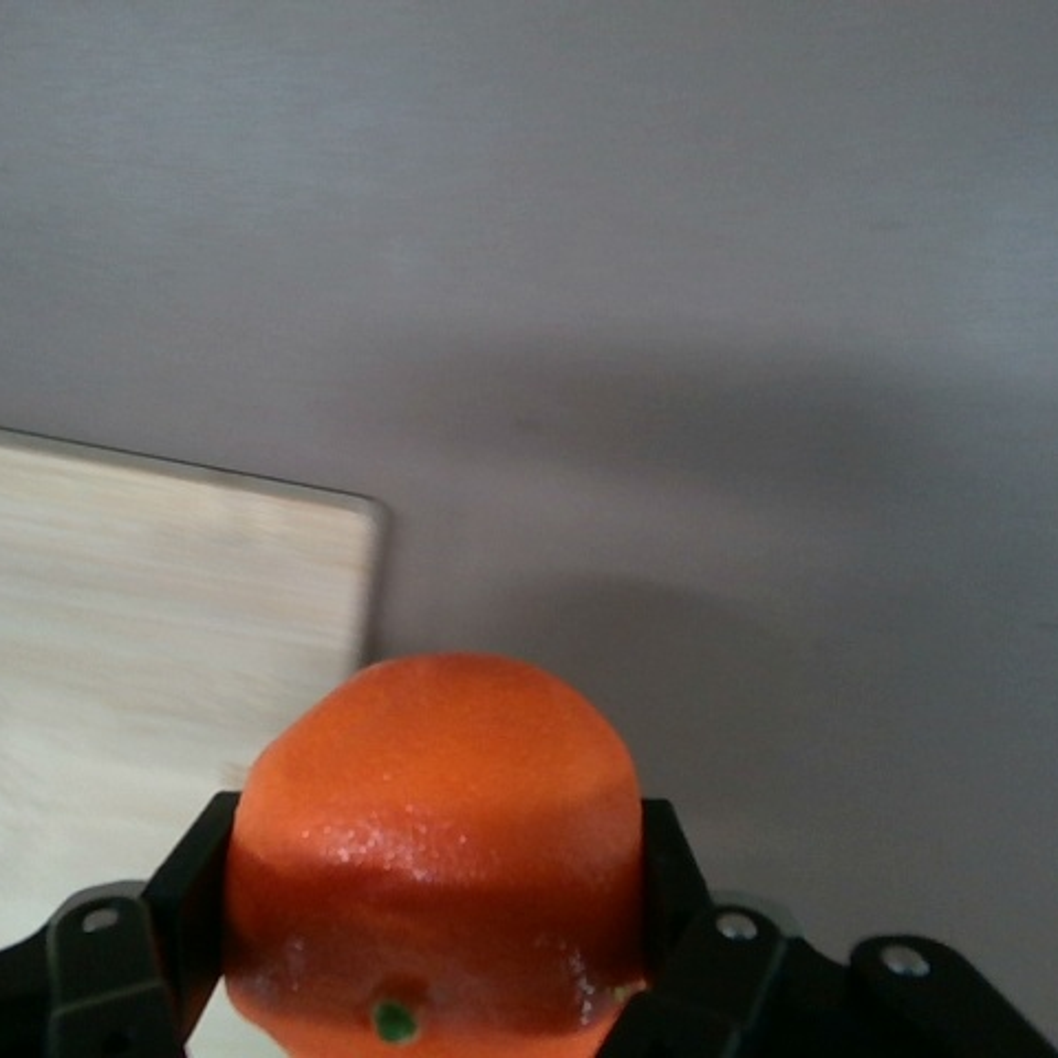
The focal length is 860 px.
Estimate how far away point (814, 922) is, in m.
0.28
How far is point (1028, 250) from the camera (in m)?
0.22
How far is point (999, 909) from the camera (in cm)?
28.2
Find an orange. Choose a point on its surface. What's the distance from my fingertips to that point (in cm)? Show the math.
Where the fingertips would meet: at (442, 861), depth ≈ 16.4 cm
Orange: at (433, 869), depth ≈ 12.3 cm
Forward = object depth − fingertip depth = 12.3 − 16.4 = -4.1 cm
Right of the fingertips ≈ 0.1 cm
Down from the fingertips ≈ -1.5 cm
Distance = √(forward² + right² + down²) = √((-4.1)² + 0.1² + (-1.5)²) = 4.4 cm
